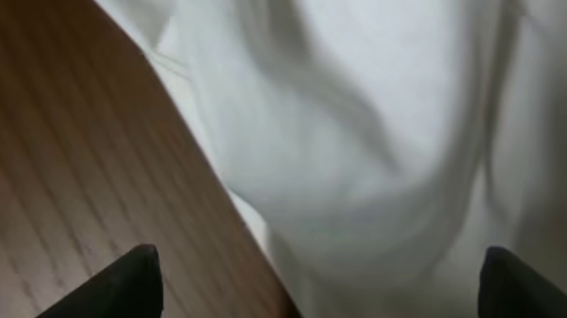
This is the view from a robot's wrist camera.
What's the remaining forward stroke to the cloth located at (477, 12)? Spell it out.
three centimetres
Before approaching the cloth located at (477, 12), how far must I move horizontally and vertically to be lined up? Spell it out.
right by three centimetres; up by four centimetres
